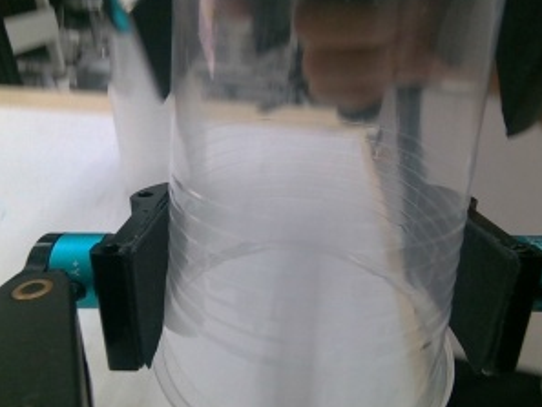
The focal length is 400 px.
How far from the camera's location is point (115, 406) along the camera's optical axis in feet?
0.642

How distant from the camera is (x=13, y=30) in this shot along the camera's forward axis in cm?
197.7

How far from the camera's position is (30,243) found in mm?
290

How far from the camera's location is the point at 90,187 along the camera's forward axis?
1.166 ft

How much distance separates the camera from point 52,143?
420 millimetres

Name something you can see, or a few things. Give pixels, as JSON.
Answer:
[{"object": "clear plastic cup", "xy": [314, 261]}]

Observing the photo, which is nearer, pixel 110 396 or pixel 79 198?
pixel 110 396

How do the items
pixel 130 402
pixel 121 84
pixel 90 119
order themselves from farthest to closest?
pixel 90 119 > pixel 121 84 > pixel 130 402

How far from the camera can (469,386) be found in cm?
34.1

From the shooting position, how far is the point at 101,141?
1.406 feet

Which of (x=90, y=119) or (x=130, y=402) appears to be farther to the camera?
(x=90, y=119)

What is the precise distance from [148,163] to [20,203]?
12.3 centimetres

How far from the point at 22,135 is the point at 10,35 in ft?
6.618

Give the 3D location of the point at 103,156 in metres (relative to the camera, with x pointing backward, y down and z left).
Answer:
(-0.404, -0.049, 0.173)

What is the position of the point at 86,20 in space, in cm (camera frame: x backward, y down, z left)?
(-246.1, -114.8, 116.0)

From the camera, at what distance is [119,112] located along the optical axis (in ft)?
0.960

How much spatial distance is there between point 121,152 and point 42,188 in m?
0.095
